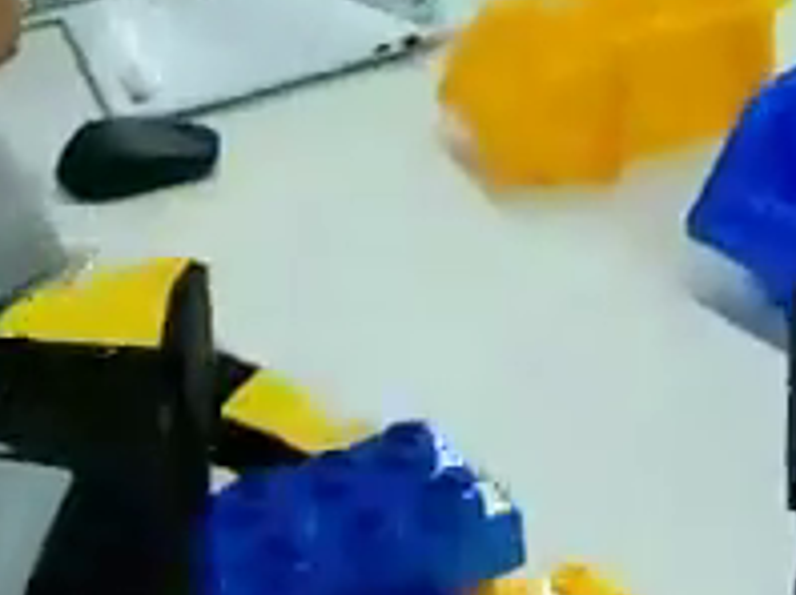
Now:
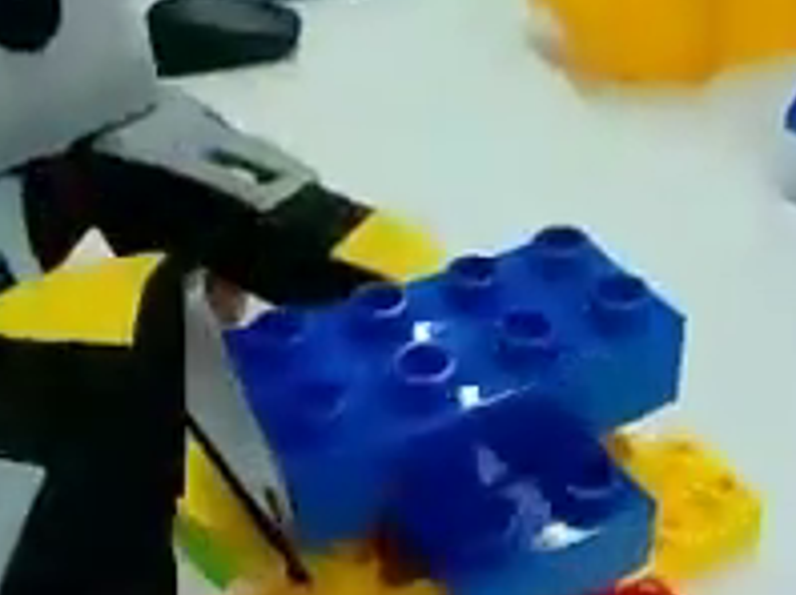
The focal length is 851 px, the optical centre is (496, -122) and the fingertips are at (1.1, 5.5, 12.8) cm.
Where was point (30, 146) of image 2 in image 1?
out of view
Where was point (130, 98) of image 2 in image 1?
[37, 262]
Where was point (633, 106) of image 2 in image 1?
[545, 209]
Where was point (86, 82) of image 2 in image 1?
out of view
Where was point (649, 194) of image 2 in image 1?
[557, 306]
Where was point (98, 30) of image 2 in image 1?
[0, 207]
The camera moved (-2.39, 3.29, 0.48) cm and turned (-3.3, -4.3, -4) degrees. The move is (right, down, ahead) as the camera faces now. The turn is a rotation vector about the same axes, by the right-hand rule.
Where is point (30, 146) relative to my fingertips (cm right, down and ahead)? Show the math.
In image 1: out of view, so can't triangulate
Depth by eye ~ 18.0 cm
Right of the camera ~ -11.6 cm
Down from the camera ~ 6.7 cm
From the fingertips = (right, down, depth) - fingertips = (-11.6, 6.7, 18.0) - (1.1, 5.5, 12.8) = (-12.7, 1.2, 5.2) cm
Between the fingers? no
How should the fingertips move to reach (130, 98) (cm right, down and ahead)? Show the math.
In image 1: (37, 262)
Lens distortion: too large to triangulate
Depth by eye ~ 20.1 cm
Right of the camera ~ -9.5 cm
Down from the camera ~ 5.7 cm
From the fingertips = (right, down, depth) - fingertips = (-9.5, 5.7, 20.1) - (1.1, 5.5, 12.8) = (-10.6, 0.2, 7.3) cm
Between the fingers? no
